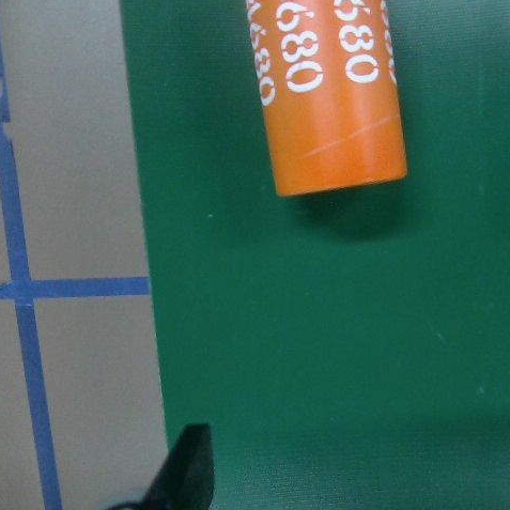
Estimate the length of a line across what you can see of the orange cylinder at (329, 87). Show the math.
Real size ≈ 4.4 cm
Opposite edges: (261, 97), (394, 78)
Apparent size = √((394 - 261)² + (97 - 78)²) = 134 px
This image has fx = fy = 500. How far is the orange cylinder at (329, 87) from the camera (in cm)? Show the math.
Depth = focal length · real size / apparent size = 500 · 4.4 / 134 = 16.4 cm
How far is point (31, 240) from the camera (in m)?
0.262
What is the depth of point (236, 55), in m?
0.183
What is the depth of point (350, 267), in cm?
19.5
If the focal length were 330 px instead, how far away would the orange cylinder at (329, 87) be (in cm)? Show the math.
Depth = focal length · real size / apparent size = 330 · 4.4 / 134 = 10.8 cm
